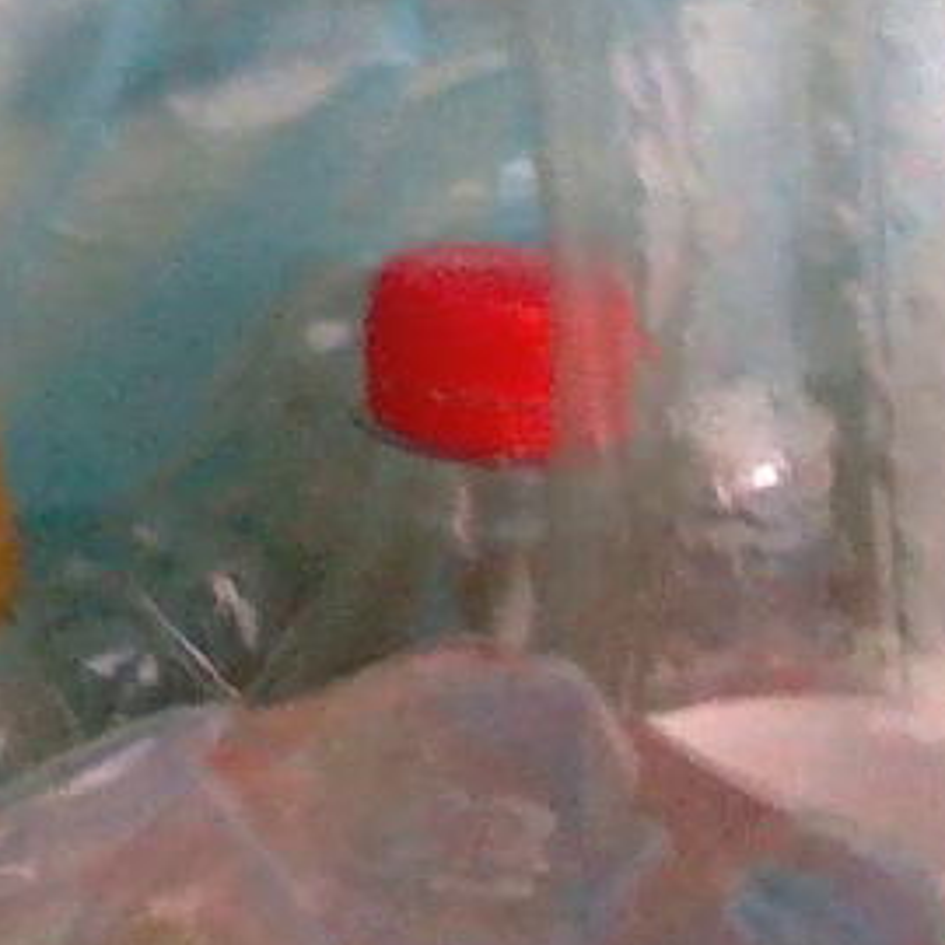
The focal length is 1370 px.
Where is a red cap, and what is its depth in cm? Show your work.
Location: (456, 313)
Edge pixels: (498, 246), (498, 460)
Apparent size = 460 - 246 = 214 px
Real size ≈ 2.4 cm
Distance from the camera = focal length * real size / apparent size = 1370 * 2.4 / 214 = 15.4 cm
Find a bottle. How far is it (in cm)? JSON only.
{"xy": [463, 446], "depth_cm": 14.7}
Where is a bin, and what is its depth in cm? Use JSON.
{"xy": [5, 68], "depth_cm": 14.9}
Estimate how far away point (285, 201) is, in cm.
18.7
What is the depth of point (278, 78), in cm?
17.4
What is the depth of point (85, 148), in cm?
16.7
